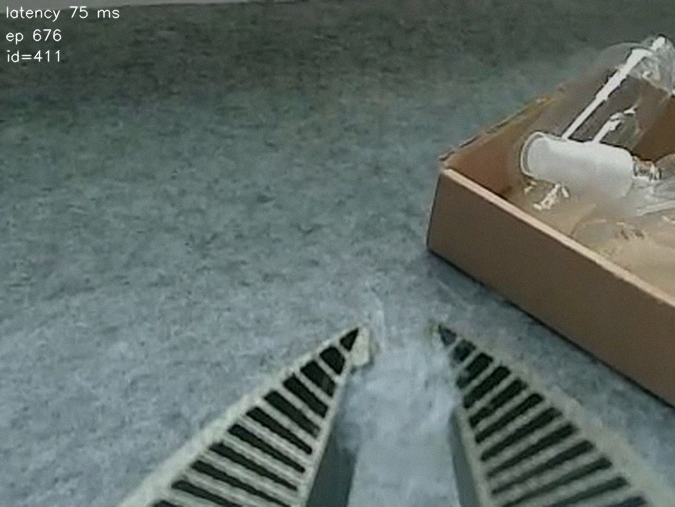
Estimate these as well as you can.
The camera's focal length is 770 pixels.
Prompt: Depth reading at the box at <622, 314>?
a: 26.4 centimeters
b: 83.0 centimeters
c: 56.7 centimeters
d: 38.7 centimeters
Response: a: 26.4 centimeters

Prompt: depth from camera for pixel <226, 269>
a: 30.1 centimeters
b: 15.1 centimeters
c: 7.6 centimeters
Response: a: 30.1 centimeters

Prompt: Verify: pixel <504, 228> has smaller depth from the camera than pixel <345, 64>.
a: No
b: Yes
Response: b: Yes

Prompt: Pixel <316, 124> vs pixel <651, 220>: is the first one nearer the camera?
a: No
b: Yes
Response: a: No

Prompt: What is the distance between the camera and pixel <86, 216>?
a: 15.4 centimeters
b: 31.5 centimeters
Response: b: 31.5 centimeters

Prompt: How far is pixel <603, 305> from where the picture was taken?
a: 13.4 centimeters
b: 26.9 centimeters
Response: b: 26.9 centimeters

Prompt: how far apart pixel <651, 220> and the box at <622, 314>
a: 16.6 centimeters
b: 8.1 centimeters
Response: b: 8.1 centimeters

